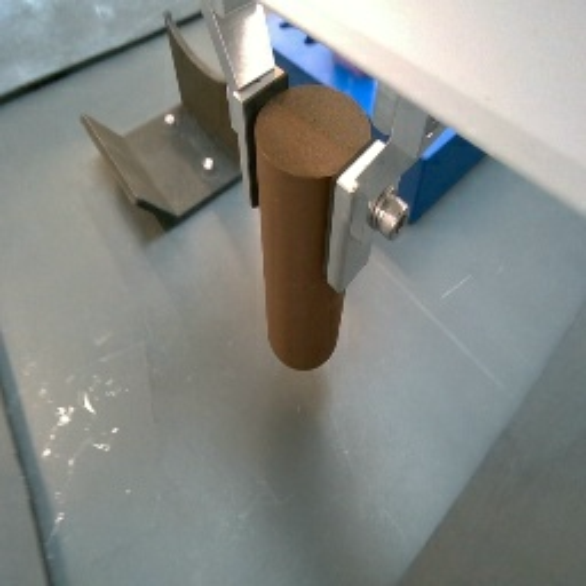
Find the distance between the spot at (163, 509) and the camera. [m] Number only.
0.199
Find the distance between the spot at (349, 429) and the camera. [m] Number only.
0.217
Find the distance between the spot at (568, 390) and the camera. [m] Number only.
0.199
Find the distance between the spot at (367, 458) and the camera. [m] Number only.
0.208
Find the distance between the spot at (239, 447) and the camera. [m] Number only.
0.214
Find the distance between the spot at (248, 404) and the camera. [m] Number only.
0.227
